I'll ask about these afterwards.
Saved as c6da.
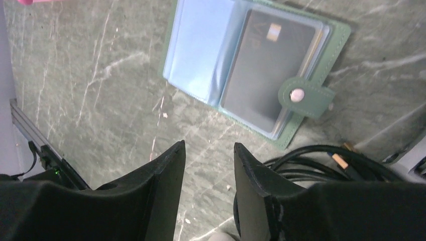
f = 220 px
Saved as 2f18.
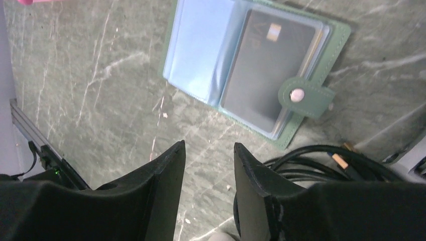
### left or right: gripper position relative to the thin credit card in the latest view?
Left.

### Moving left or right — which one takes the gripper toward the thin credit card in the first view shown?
Right.

